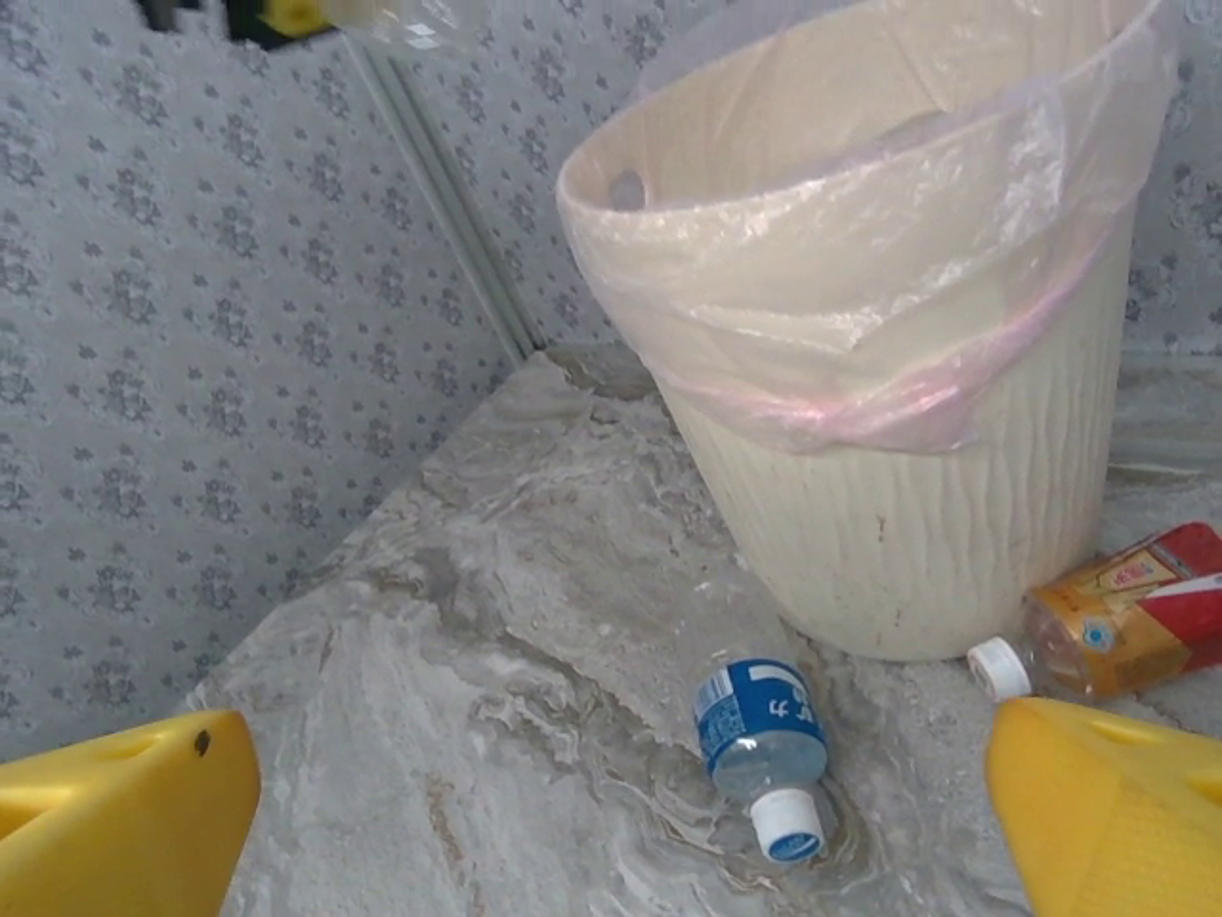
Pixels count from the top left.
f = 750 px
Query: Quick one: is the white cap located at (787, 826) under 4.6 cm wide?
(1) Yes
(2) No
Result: (1) Yes
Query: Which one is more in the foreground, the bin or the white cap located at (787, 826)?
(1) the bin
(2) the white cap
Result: (1) the bin
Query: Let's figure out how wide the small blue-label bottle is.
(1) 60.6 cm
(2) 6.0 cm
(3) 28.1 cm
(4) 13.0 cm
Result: (2) 6.0 cm
